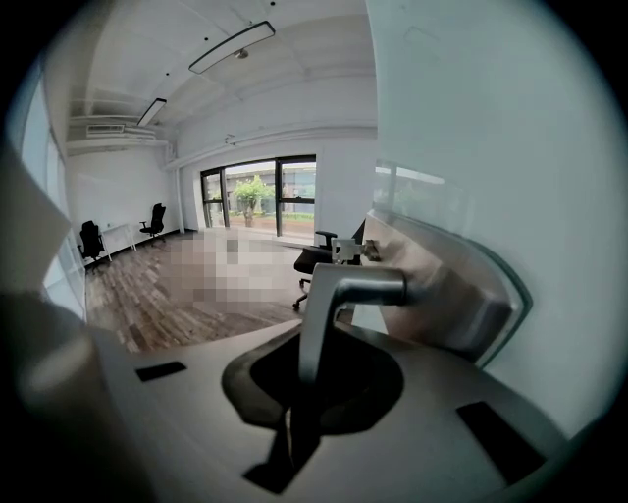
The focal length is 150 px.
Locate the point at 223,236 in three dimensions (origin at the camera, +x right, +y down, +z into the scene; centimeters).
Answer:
(-232.3, -22.0, 349.4)

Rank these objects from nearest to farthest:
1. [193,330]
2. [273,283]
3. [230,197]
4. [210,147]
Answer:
[193,330], [273,283], [210,147], [230,197]

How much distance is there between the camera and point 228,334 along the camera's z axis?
1.048 meters

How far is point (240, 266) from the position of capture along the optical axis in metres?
2.165

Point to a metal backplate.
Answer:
(461, 295)

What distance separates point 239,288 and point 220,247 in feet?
5.508

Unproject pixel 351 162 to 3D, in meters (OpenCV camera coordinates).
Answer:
(0.627, -1.328, 2.177)

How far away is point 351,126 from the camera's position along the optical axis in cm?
170.7

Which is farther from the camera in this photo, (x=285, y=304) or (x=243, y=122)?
(x=243, y=122)

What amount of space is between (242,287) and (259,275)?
12.57 inches

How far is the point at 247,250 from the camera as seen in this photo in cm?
278.4

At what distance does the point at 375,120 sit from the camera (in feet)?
5.232

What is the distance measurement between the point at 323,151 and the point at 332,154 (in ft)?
0.540

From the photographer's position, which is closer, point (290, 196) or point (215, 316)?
point (215, 316)

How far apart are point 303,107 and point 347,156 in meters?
1.143

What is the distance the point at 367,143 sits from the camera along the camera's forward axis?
198.3 centimetres

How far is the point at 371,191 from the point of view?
7.305ft

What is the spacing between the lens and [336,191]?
2.430 meters
